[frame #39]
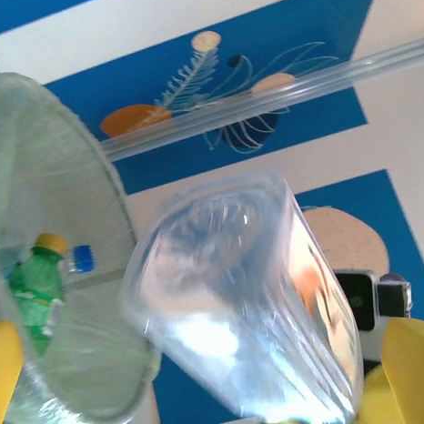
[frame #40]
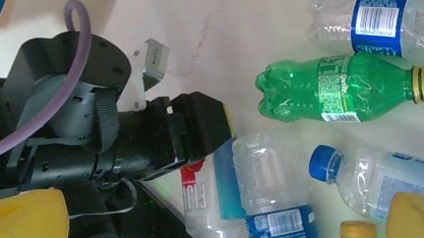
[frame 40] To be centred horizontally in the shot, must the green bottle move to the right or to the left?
Left.
